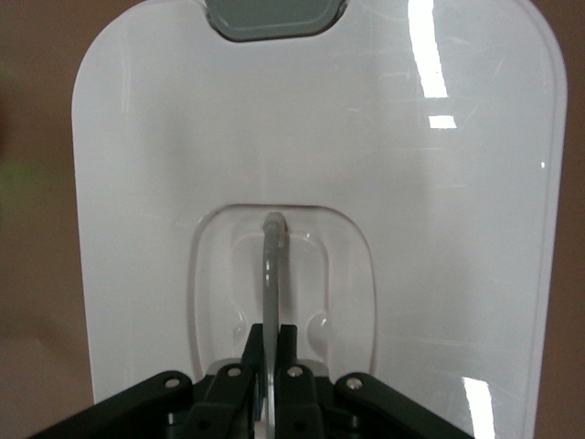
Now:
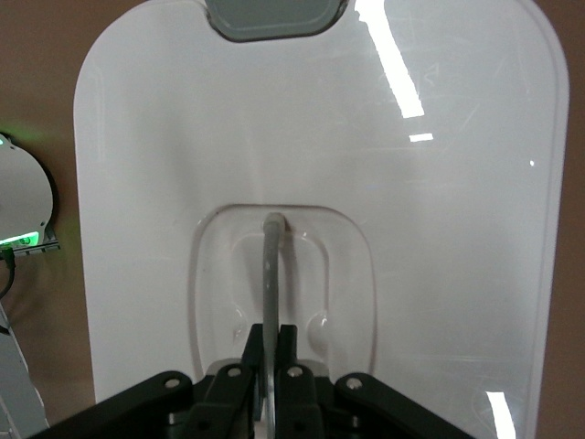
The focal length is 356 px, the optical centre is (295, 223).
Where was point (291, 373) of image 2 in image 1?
on the gripper
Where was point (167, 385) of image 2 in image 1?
on the gripper
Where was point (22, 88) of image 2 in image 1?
out of view
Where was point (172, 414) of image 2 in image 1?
on the gripper
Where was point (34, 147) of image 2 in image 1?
out of view
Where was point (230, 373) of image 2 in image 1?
on the gripper
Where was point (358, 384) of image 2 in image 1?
on the gripper
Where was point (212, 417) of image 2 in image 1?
on the gripper
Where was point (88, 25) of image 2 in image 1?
out of view
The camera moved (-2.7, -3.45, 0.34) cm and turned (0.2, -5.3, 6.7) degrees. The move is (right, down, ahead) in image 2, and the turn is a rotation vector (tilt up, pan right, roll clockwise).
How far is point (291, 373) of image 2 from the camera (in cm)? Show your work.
In image 1: it moves with the camera, so can't triangulate
Depth by eye ≈ 11.7 cm
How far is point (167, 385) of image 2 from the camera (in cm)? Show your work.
In image 1: it moves with the camera, so can't triangulate
Depth by eye ≈ 10.9 cm
